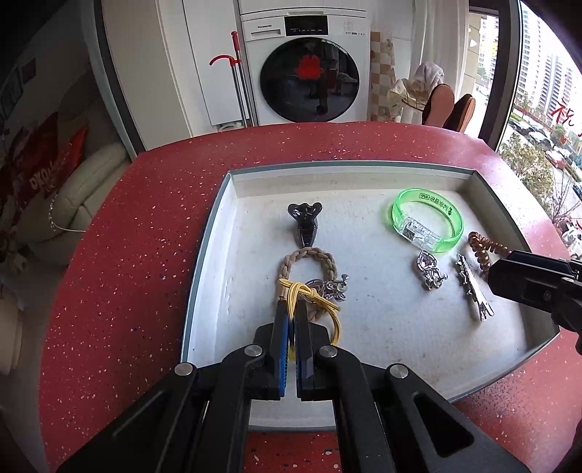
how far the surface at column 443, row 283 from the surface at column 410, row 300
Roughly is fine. From the surface at column 443, row 283 to the surface at column 410, row 300 it is 0.04m.
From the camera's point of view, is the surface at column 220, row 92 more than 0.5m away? Yes.
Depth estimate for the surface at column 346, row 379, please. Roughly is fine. The surface at column 346, row 379 sits 0.06m from the camera.
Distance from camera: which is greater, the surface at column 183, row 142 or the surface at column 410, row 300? Ranking the surface at column 183, row 142 and the surface at column 410, row 300 by depth, the farther comes out as the surface at column 183, row 142.
